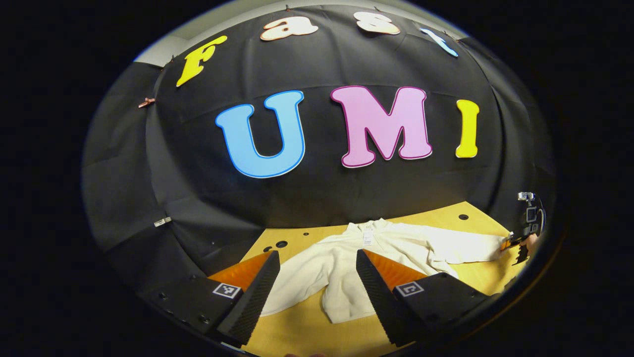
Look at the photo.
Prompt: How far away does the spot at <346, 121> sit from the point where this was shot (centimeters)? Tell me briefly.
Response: About 44.8 cm.

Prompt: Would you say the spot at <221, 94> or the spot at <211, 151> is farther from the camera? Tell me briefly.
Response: The spot at <211, 151> is farther.

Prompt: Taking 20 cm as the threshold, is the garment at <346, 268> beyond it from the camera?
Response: yes

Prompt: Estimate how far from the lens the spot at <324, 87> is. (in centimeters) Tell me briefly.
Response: Estimated at 41.3 cm.

